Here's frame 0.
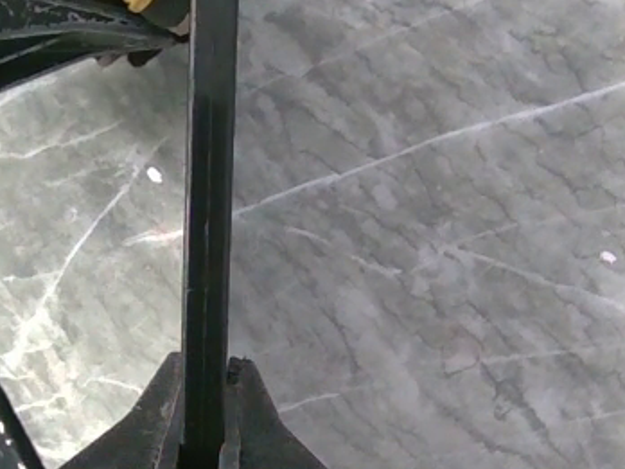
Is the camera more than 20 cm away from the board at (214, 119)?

no

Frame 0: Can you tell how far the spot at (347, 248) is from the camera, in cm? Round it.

approximately 28 cm

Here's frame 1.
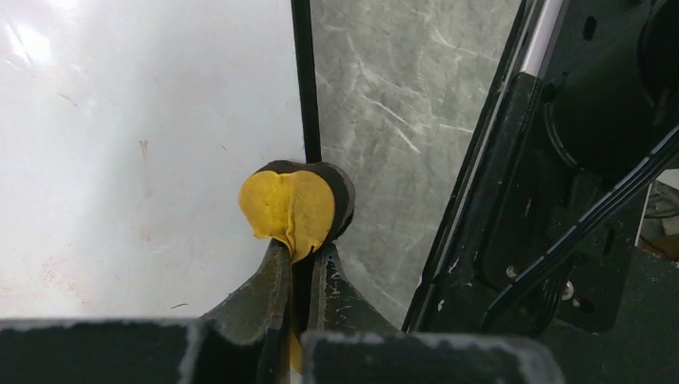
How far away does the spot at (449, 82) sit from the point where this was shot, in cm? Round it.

approximately 22 cm

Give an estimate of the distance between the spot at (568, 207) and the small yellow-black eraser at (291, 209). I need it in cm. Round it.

approximately 15 cm

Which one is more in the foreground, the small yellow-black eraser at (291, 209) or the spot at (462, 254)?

the small yellow-black eraser at (291, 209)

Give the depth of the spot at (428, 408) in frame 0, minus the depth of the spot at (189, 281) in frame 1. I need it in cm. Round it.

11 cm

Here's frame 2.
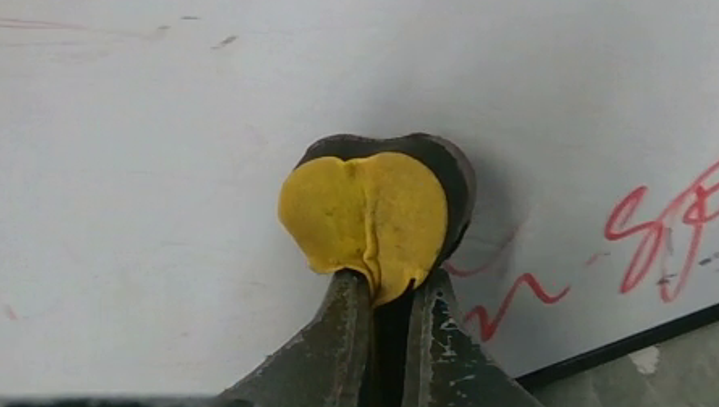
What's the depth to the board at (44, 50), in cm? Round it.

approximately 14 cm

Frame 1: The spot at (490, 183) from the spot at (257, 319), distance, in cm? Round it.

approximately 17 cm

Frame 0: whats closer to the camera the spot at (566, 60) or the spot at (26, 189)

the spot at (566, 60)

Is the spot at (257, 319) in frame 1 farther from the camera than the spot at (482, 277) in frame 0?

no

